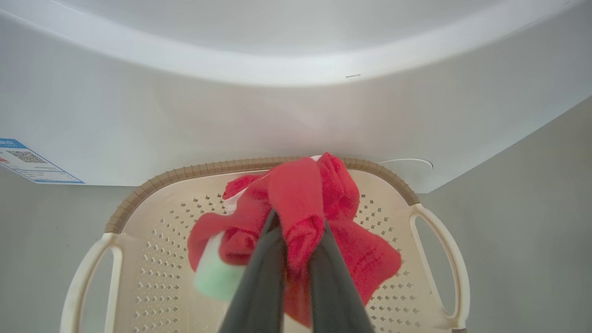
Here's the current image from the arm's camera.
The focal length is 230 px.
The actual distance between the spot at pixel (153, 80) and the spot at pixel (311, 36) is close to 0.126 metres.
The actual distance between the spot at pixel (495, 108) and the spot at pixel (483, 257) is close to 0.337 metres.
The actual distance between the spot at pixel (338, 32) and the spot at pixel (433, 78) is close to 0.087 metres.
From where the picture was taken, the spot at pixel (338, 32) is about 0.160 metres away.
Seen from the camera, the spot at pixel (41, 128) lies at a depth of 0.219 metres.
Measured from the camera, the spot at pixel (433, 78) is 0.180 metres away.
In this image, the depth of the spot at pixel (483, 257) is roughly 0.417 metres.
